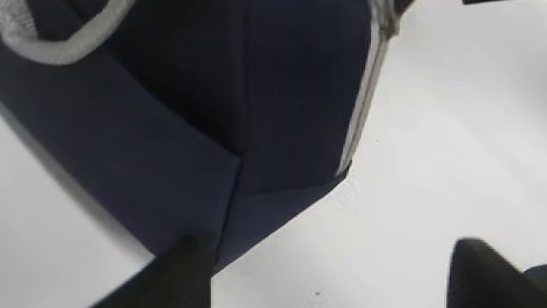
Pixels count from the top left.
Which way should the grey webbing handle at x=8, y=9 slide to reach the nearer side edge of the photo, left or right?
left
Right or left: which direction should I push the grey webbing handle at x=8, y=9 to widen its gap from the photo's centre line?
left
